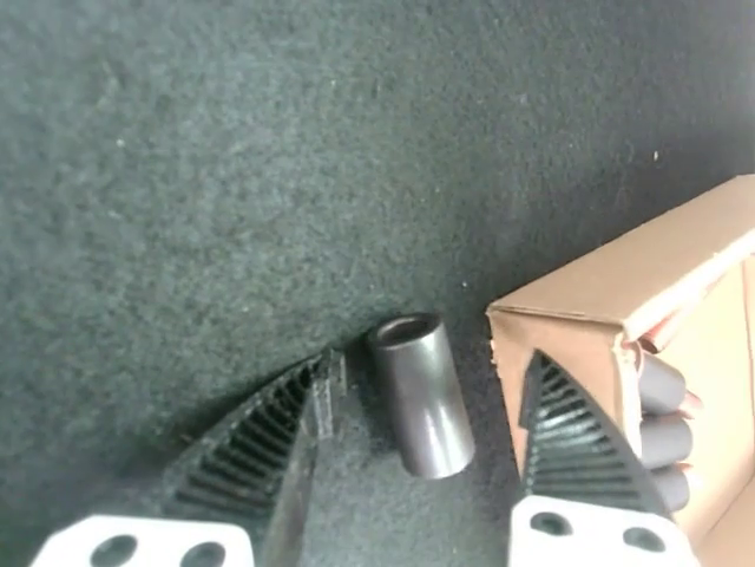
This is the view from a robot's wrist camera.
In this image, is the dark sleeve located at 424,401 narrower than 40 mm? yes
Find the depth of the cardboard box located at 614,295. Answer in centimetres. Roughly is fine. about 15 cm
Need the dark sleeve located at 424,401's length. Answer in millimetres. about 40 mm
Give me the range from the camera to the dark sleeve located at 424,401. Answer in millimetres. about 129 mm
